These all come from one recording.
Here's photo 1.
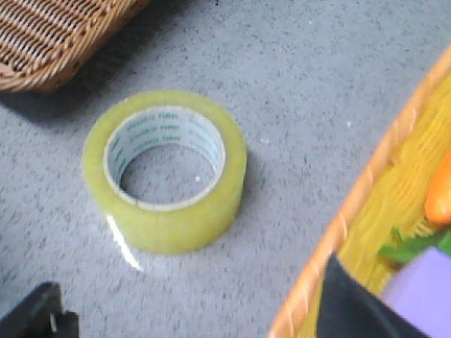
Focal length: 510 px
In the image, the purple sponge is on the right.
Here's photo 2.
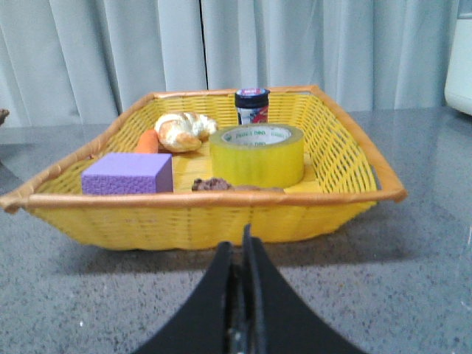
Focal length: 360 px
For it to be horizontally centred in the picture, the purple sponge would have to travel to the right.
